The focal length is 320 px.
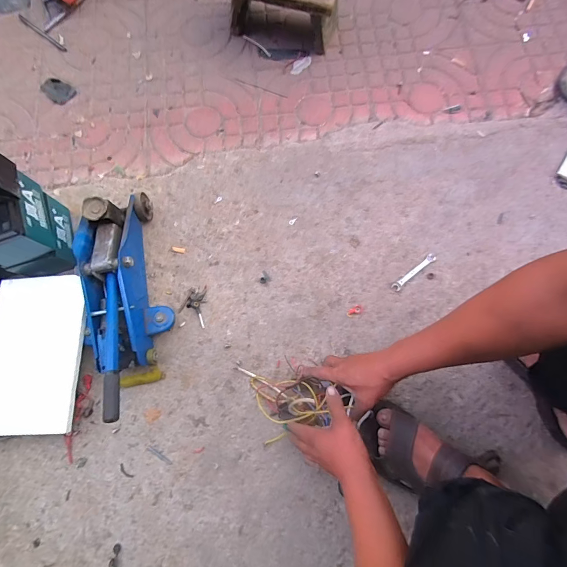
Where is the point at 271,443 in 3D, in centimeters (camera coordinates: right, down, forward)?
(-2.3, 30.4, 60.4)

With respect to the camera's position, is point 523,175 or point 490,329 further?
point 523,175

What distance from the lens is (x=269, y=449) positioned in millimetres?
601

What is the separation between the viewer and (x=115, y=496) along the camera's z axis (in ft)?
1.924

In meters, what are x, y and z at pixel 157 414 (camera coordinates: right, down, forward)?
(-0.252, 0.261, 0.634)

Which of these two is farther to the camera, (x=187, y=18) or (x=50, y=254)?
(x=187, y=18)

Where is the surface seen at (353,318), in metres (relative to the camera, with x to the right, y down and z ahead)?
(0.149, 0.075, 0.672)

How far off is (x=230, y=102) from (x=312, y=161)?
304 millimetres

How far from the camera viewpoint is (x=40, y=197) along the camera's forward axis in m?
0.632

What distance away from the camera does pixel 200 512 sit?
57.2 centimetres

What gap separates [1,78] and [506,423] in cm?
150.9

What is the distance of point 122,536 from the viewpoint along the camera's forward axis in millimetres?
564

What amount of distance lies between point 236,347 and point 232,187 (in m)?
0.366

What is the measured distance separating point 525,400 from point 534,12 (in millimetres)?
1149

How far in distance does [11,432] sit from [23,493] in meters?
0.122

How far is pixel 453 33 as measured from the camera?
92.7cm

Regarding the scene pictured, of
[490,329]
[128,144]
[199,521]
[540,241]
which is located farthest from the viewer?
[128,144]

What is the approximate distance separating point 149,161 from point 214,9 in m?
0.513

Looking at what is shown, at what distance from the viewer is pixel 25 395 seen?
0.604 meters

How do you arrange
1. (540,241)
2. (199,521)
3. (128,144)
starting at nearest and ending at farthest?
(199,521) → (540,241) → (128,144)

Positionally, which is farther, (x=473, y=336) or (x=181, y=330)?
(x=181, y=330)

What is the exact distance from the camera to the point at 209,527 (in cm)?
56.3

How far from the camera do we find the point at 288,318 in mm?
677
